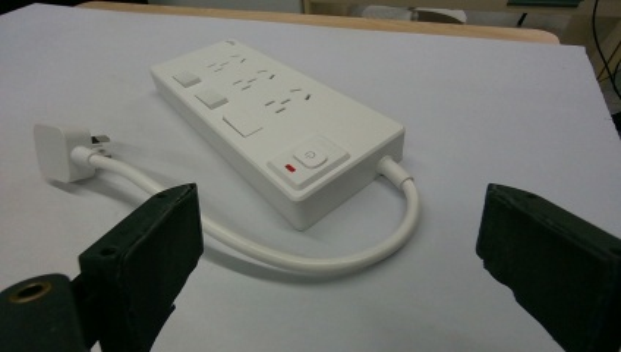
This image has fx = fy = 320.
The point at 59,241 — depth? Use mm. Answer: It's roughly 176mm from the lens.
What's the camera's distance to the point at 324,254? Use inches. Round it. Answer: Approximately 6in.
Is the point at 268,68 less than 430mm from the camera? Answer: Yes.
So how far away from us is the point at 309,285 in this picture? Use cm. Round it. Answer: 15cm from the camera.
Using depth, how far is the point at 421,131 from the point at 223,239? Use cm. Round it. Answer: About 15cm.
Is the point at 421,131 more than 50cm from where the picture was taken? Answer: No.
